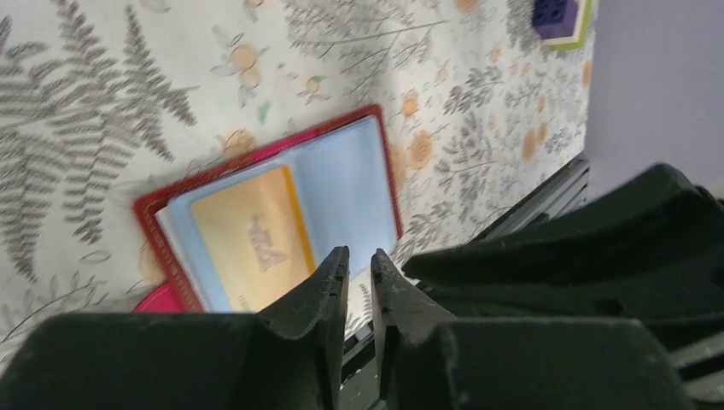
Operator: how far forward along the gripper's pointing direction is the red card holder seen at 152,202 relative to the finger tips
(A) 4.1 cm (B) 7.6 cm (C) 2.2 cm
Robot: C
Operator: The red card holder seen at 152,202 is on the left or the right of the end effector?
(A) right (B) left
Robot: B
